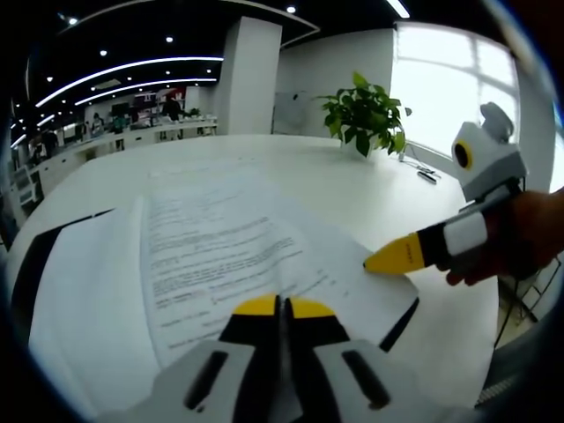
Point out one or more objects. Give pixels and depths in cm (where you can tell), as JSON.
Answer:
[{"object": "potted plant", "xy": [365, 115]}, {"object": "printed page", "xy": [220, 247], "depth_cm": 16.2}]

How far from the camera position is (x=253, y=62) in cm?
206.9

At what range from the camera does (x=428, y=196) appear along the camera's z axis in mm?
413

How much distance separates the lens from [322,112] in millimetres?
2601

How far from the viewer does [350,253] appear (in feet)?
0.55

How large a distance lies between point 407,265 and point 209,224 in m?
0.19

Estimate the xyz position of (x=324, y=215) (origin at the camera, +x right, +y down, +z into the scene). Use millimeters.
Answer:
(56, 6, 251)

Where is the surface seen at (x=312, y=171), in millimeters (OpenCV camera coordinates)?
(68, -95, 432)

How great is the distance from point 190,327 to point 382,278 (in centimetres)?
15.3

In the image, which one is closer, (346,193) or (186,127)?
(346,193)

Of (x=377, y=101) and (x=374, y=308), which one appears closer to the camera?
(x=374, y=308)

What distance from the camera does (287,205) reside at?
10.27 inches

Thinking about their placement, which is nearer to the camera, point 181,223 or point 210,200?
point 181,223

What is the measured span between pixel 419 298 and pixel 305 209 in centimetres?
18.7

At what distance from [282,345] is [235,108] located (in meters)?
2.83

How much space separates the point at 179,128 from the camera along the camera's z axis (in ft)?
6.07

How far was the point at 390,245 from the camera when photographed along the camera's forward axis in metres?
0.12

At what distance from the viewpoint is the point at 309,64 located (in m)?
2.54
